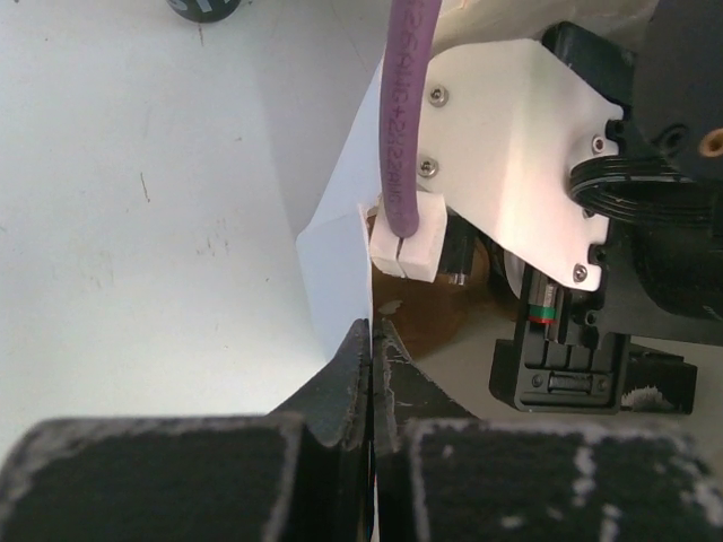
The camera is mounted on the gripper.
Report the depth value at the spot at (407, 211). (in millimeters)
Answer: About 128 mm.
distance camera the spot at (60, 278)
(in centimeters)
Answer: About 38.4 cm.
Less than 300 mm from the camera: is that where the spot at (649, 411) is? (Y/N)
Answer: Y.
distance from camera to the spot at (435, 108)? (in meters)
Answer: About 0.134 m.
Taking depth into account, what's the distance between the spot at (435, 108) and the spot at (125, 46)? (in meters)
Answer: About 0.379 m.
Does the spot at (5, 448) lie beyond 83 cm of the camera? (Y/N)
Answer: N.
